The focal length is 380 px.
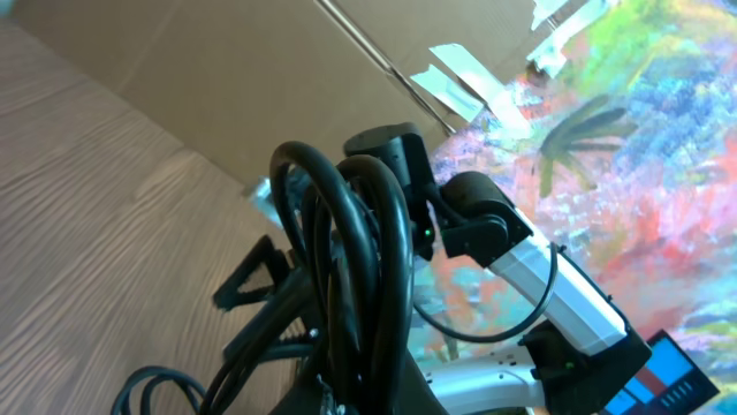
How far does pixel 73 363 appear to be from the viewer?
0.41 m

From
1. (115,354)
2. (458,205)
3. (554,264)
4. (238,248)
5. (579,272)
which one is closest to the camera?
(458,205)

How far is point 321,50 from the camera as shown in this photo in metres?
0.78

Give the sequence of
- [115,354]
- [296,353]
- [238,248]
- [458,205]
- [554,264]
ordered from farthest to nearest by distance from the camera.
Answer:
[238,248] → [115,354] → [554,264] → [458,205] → [296,353]

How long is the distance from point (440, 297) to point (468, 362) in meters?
0.74

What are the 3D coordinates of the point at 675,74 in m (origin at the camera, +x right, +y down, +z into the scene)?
(0.728, -0.318, 0.882)

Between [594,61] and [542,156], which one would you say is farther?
[542,156]

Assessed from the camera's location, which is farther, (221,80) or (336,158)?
(336,158)

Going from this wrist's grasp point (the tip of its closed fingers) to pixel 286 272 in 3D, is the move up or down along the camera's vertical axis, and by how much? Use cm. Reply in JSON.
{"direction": "down", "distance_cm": 3.1}

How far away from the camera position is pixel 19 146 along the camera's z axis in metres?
0.54

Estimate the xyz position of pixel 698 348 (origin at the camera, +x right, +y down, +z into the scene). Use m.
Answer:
(1.297, 0.555, 1.463)

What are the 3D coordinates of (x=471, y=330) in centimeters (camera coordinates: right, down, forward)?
(35.2, 42.1, 128.9)

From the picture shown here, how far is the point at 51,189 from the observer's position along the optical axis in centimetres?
52.8

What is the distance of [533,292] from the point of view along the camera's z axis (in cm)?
37.4

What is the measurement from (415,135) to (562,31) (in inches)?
27.35

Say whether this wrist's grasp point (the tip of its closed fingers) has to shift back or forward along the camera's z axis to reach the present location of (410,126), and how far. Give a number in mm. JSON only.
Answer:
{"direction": "forward", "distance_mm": 244}

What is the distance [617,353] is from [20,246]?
27.41 inches

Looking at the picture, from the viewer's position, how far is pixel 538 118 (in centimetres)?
90.9

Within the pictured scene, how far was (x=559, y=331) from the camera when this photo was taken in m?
0.44

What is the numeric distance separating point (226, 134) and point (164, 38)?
21.9 centimetres

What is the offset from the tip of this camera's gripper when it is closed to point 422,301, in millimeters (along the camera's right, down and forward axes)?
(169, 265, 1105)

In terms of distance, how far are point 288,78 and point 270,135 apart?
137 millimetres

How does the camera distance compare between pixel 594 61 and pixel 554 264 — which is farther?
pixel 594 61

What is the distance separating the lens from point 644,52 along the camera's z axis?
84.9 cm

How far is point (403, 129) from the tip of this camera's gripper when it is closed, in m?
0.26

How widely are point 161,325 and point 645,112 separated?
113.5 centimetres

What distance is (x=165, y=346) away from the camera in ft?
1.63
